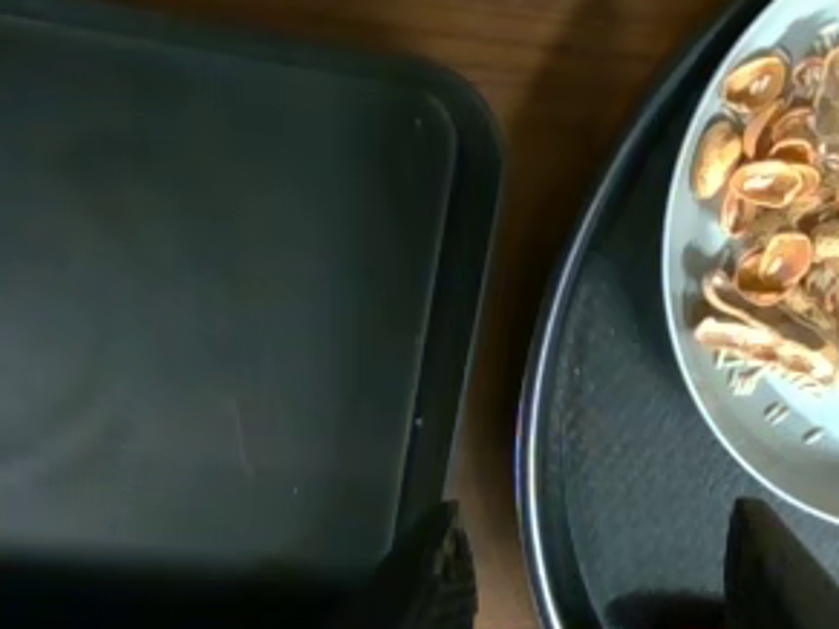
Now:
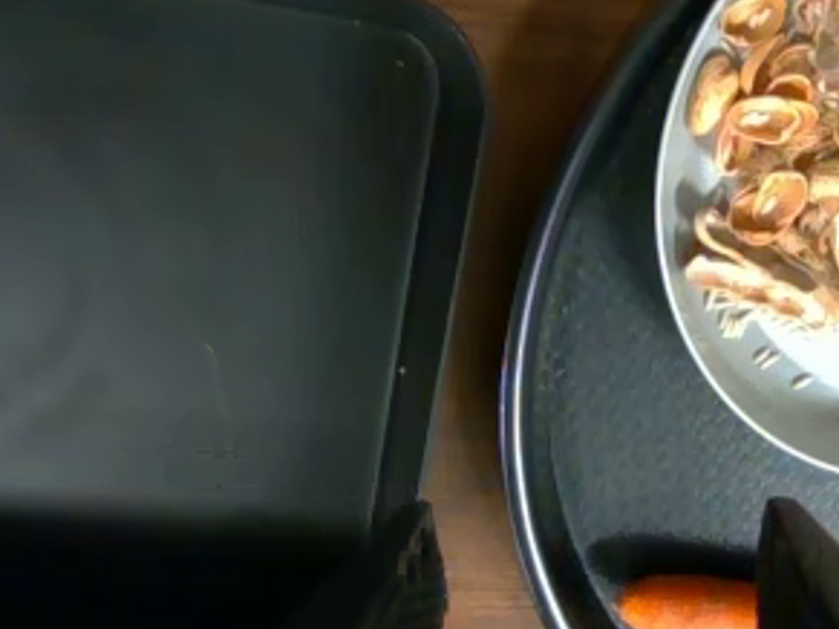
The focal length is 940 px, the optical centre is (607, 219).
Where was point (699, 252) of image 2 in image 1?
[708, 313]
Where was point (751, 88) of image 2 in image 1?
[753, 152]
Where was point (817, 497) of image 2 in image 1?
[832, 551]
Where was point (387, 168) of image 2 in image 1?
[405, 224]
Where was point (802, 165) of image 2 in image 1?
[806, 227]
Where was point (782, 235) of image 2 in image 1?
[789, 294]
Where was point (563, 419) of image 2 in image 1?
[577, 469]
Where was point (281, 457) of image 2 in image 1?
[299, 507]
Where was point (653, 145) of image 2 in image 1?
[658, 209]
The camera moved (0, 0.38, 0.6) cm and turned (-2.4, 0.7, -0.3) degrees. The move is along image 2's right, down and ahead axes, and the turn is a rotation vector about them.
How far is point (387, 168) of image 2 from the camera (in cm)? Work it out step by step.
Match in image 1: (405, 224)
Lens distortion: small
With the camera's turn undone = (405, 224) rotated by (2.4, -0.7, 0.3) degrees = (393, 183)
Parallax in y = 183 - 168 = 15 px
Pixels from centre = 183 - 219 = -36 px
Depth = (focal length × move down - pixels from centre × move ahead) / parallax = (940 × 0.38 - (-36) × 0.6) / 15 = (357.2 - (-21.6)) / 15 = 378.8 / 15 = 25.3 cm
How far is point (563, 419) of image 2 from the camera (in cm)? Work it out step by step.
Match in image 1: (577, 469)
Lens distortion: small
With the camera's turn undone = (577, 469) rotated by (2.4, -0.7, 0.3) degrees = (565, 427)
Parallax in y = 427 - 419 = 8 px, too small to triangulate
Depth ≈ 28.2 cm
